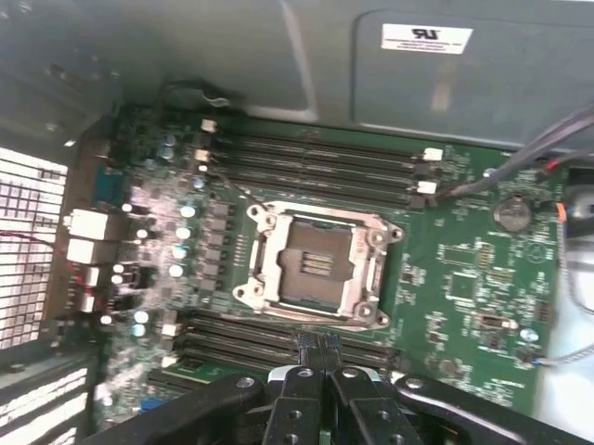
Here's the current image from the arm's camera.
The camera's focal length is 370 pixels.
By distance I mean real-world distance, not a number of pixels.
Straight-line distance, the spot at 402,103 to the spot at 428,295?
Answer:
about 11.8 cm
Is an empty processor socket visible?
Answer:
yes
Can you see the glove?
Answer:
no
